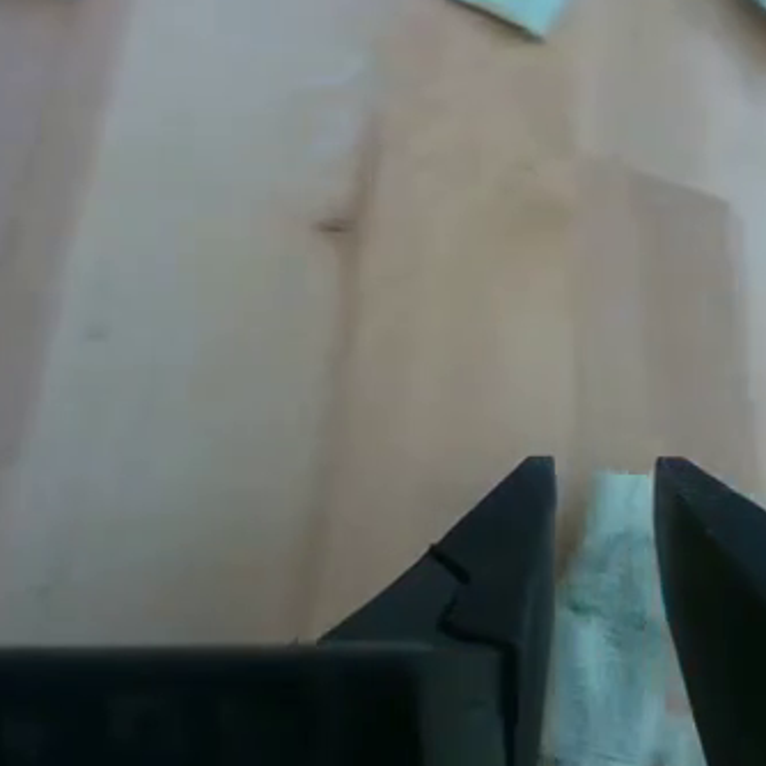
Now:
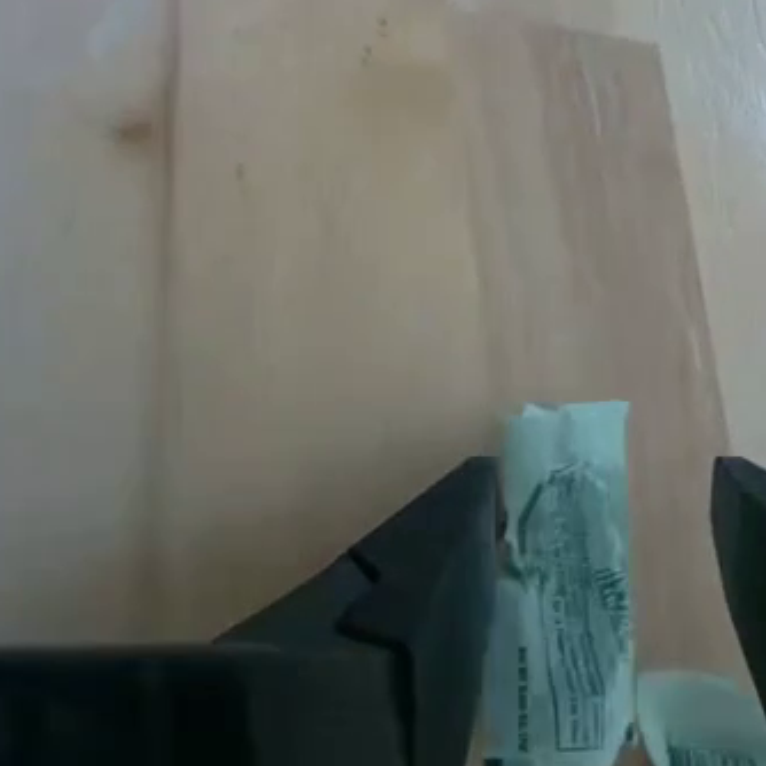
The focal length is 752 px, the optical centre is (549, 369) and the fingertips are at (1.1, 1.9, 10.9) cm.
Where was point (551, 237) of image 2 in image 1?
[636, 346]
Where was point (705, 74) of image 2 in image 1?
out of view
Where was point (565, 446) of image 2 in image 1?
[631, 504]
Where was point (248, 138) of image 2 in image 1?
[420, 241]
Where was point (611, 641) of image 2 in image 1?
[645, 675]
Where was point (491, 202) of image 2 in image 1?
[594, 312]
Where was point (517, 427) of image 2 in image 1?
[599, 482]
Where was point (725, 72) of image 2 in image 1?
out of view
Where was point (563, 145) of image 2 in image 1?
[653, 274]
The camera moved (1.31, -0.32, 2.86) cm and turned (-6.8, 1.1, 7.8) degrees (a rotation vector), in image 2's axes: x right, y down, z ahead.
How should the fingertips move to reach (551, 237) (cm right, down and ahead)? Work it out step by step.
Match in image 1: (636, 346)
Lens distortion: small
Without the rotation = (636, 346) rotated by (6.8, -1.1, -7.8) degrees = (612, 246)
Parallax in x = 612 - 551 = 61 px
Pixels from centre = 612 - 549 = 63 px
Depth = (focal length * move right - pixels from centre * move ahead) / parallax = (752 * 1.31 - 63 * 2.86) / 61 = (985.12 - 180.18) / 61 = 804.94 / 61 = 13.2 cm
Right of the camera = (x - centre x) * depth / focal length = (551 - 549) * 13.2 / 752 = 0.0 cm
Down from the camera = (y - centre y) * depth / focal length = (237 - 369) * 13.2 / 752 = -2.3 cm
Offset = (right, down, depth) - fingertips = (0.0, -2.3, 13.2) - (1.1, 1.9, 10.9) = (-1.1, -4.2, 2.3) cm
Between the fingers? no
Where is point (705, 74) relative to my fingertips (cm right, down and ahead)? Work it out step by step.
Match in image 1: out of view, so can't triangulate
Depth by eye ≈ 15.4 cm
Right of the camera = (x - centre x) * depth / focal length = (705 - 549) * 15.4 / 752 = 3.2 cm
Down from the camera = (y - centre y) * depth / focal length = (74 - 369) * 15.4 / 752 = -6.0 cm
Offset = (right, down, depth) - fingertips = (3.2, -6.0, 15.4) - (1.1, 1.9, 10.9) = (2.1, -7.9, 4.5) cm
Between the fingers? no
